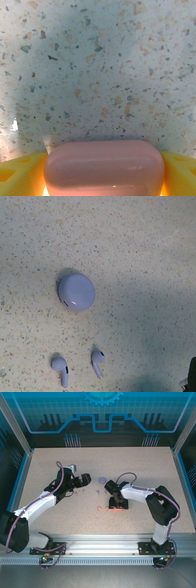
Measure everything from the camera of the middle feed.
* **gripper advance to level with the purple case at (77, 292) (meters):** 0.185
